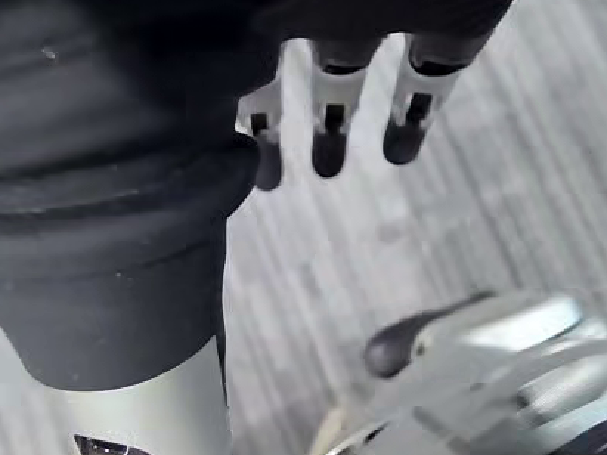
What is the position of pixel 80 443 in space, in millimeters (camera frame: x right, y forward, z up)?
(-36, 73, -35)

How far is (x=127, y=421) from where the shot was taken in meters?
0.07

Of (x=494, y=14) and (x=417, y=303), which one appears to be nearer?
(x=494, y=14)

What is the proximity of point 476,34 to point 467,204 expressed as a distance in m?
0.50

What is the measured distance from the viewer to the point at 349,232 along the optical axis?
591 mm

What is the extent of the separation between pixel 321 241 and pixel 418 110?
1.489 ft

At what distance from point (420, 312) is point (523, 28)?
1.240ft

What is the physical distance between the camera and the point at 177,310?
2.37 inches

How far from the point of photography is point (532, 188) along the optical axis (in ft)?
1.77

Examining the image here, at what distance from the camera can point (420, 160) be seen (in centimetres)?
57.4

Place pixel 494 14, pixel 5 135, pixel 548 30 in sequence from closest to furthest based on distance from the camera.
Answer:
pixel 5 135 → pixel 494 14 → pixel 548 30

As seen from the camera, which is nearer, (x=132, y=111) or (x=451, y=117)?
(x=132, y=111)

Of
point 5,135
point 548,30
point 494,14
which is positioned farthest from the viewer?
point 548,30

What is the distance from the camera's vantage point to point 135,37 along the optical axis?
40 mm

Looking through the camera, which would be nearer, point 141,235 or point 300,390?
point 141,235

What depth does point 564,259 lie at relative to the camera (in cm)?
52.3

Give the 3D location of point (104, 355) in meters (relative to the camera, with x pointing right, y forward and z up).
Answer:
(-0.027, 0.062, -0.018)

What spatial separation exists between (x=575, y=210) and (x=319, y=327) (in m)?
0.34

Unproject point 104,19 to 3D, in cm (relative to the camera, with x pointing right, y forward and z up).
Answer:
(-1.7, 3.9, 1.8)

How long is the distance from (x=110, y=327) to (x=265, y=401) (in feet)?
1.92

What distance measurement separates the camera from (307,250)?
1.980 ft

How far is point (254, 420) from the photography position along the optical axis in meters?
0.60

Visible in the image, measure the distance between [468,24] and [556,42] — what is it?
57.9 cm
